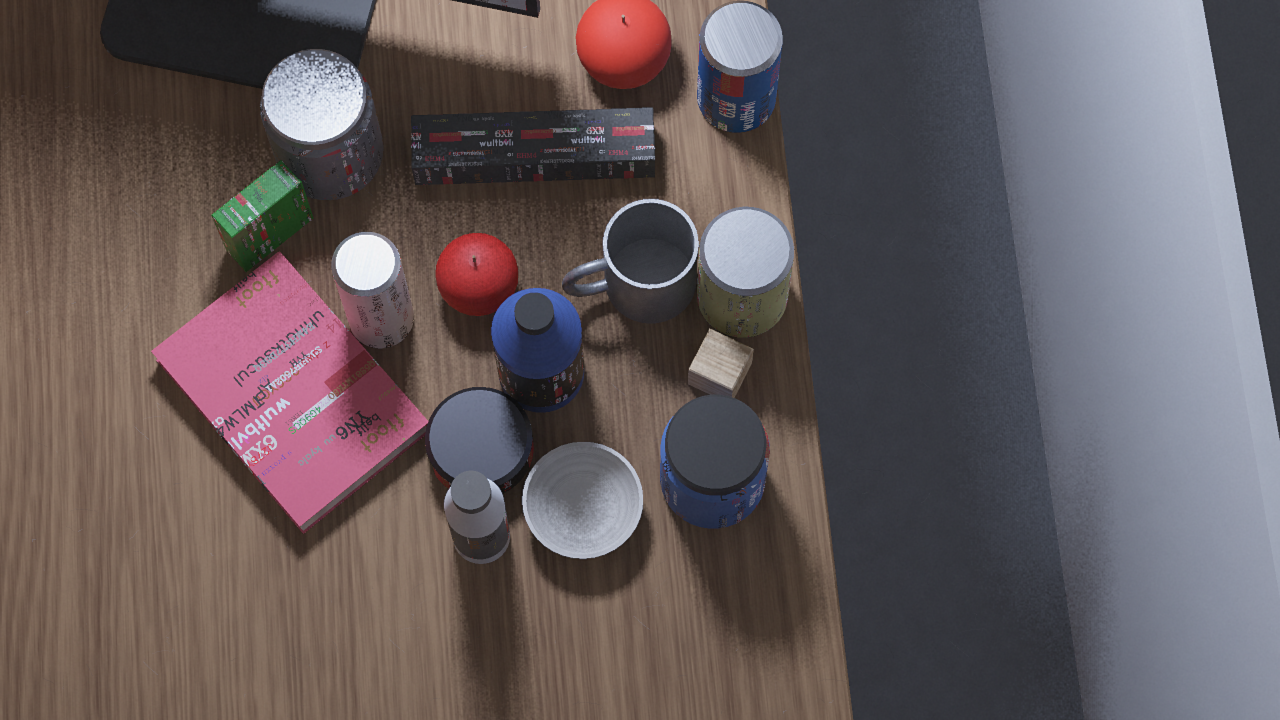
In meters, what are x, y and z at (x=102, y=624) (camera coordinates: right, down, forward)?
(-0.422, 0.207, 2.092)

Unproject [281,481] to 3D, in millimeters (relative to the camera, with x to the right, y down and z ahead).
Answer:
(-283, 96, 2103)

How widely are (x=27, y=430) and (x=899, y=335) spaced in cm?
108.9

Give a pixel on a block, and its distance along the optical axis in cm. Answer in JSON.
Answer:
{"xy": [720, 365], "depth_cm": 211.7}

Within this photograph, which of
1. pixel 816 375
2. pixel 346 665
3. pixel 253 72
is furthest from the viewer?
pixel 816 375

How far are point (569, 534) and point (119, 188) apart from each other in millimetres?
478

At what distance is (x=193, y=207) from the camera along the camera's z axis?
2202mm

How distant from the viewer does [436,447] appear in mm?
2100

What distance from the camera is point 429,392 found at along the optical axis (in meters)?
2.151

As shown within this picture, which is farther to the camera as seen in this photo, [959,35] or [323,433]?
[959,35]

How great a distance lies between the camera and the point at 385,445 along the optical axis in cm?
211.2

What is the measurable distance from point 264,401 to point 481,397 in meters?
0.174

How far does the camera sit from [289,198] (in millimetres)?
2129

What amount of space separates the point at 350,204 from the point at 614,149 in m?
0.224

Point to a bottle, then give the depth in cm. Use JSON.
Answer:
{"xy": [538, 349], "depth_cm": 203.5}

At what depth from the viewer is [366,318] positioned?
208.8cm

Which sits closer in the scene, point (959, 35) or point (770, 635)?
point (770, 635)

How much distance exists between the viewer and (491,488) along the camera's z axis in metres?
2.008

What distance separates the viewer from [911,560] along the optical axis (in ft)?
9.267
